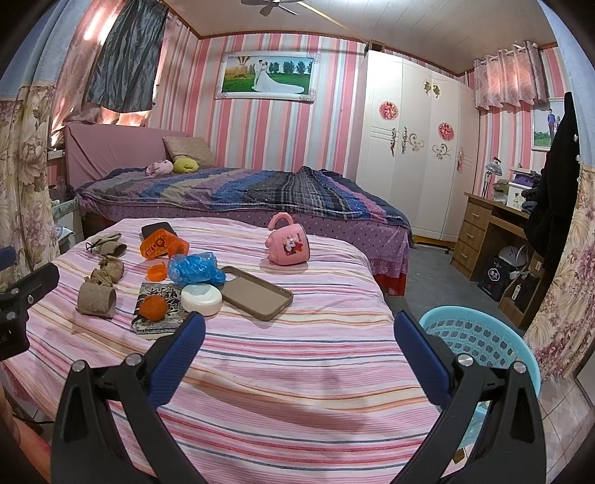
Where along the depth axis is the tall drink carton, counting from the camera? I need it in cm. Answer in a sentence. I don't see a tall drink carton.
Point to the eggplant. I can't spot any eggplant.
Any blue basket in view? Yes.
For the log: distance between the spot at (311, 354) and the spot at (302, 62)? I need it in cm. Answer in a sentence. They're about 324 cm apart.
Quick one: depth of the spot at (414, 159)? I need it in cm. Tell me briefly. About 215 cm.
